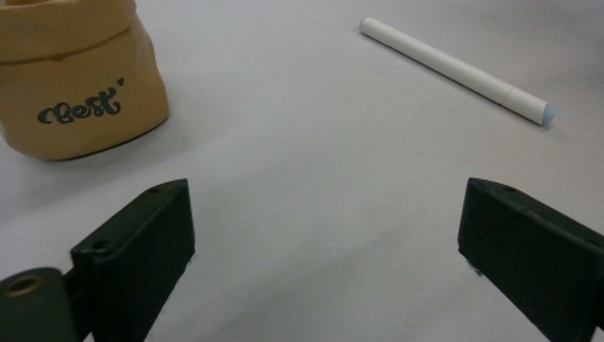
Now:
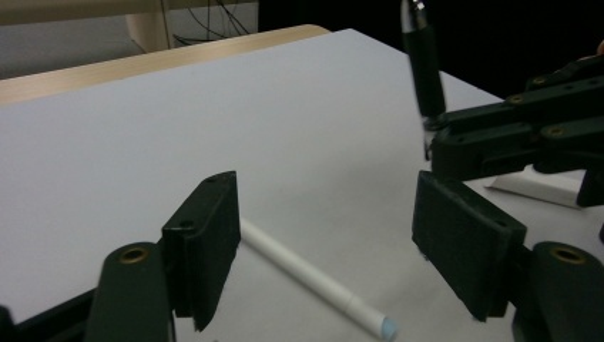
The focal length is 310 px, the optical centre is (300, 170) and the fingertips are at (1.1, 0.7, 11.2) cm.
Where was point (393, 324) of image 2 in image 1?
[555, 108]
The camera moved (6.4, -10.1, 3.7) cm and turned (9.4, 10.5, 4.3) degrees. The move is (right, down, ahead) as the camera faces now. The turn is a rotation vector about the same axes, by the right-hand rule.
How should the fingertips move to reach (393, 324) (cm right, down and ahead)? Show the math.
In image 1: (555, 108)
Lens distortion: small
With the camera's turn undone = (555, 108) rotated by (-9.4, -10.5, -4.3) degrees = (465, 149)
Shift in y = 149 − 324 = -175 px
Pixels from centre = 149 − 170 = -21 px
Depth = (focal length × move down − pixels from centre × move ahead) / shift = (310 × (-10.1) − (-21) × 3.7) / (-175) = (-3131 − (-77.7)) / (-175) = -3053.3 / (-175) = 17.4 cm
Right of the camera = (x − centre x) × depth / focal length = (393 − 300) × 17.4 / 310 = 5.2 cm
Down from the camera = (y − centre y) × depth / focal length = (324 − 170) × 17.4 / 310 = 8.6 cm
From the fingertips = (right, down, depth) − fingertips = (5.2, 8.6, 17.4) − (1.1, 0.7, 11.2) = (4.1, 7.9, 6.2) cm
Between the fingers? no
